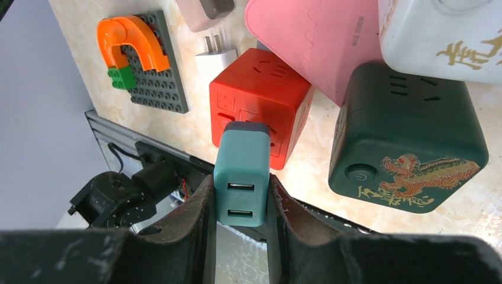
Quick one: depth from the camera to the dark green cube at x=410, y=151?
approximately 10.8 centimeters
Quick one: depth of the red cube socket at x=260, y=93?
approximately 15.3 centimeters
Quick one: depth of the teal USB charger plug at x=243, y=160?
approximately 11.9 centimeters
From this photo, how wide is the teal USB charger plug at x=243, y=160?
approximately 2.5 centimeters
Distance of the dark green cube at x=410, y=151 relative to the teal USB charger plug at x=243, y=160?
approximately 7.3 centimeters
